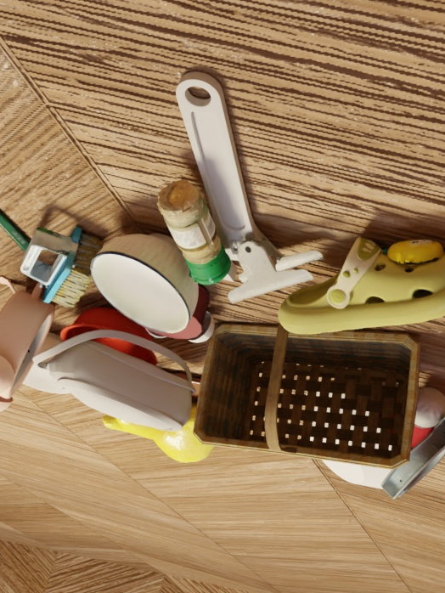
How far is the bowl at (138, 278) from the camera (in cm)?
80.7
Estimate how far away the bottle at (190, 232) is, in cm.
71.7
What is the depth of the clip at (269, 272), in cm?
74.8
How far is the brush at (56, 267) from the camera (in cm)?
88.1
